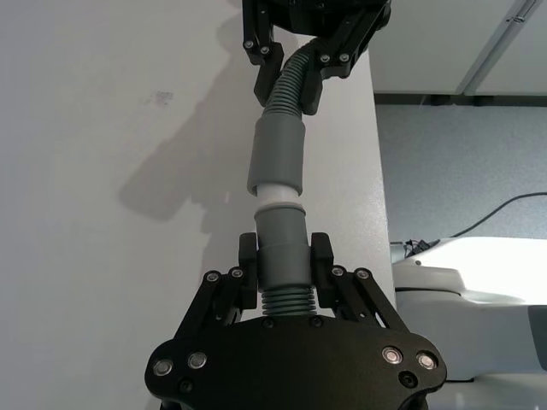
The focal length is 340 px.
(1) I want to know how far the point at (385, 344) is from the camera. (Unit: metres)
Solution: approx. 0.112 m
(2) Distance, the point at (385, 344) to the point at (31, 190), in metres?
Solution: approx. 0.338 m
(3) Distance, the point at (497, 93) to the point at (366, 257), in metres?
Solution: approx. 1.073 m
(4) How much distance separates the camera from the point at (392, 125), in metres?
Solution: approx. 1.105 m
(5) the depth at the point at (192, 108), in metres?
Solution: approx. 0.337 m
